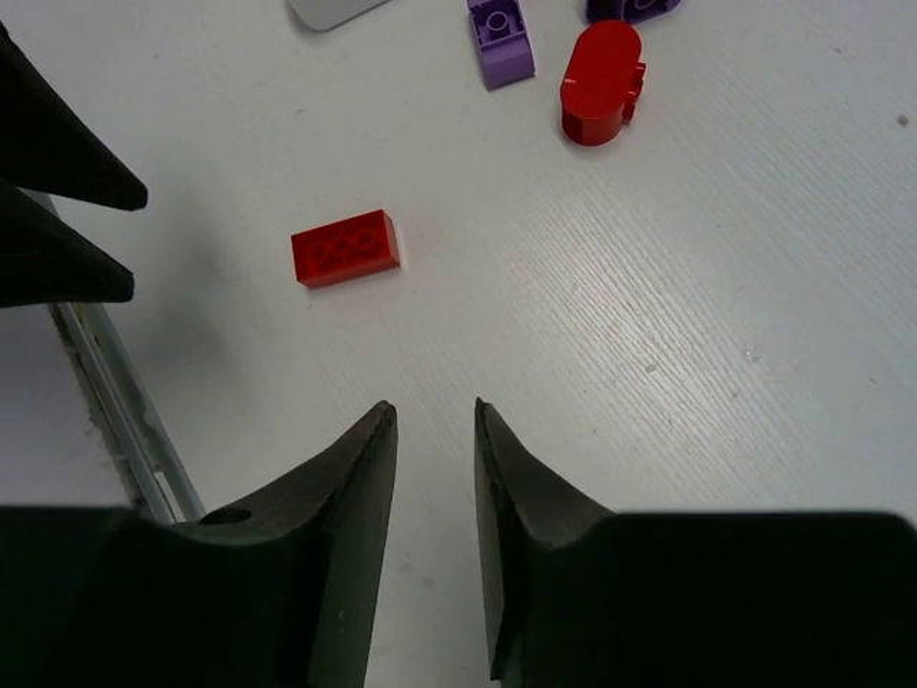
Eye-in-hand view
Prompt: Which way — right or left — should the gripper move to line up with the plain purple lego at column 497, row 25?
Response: Right.

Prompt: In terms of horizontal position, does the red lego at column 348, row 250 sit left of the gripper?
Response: Yep.

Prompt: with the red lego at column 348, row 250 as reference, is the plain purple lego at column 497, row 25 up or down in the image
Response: Up.

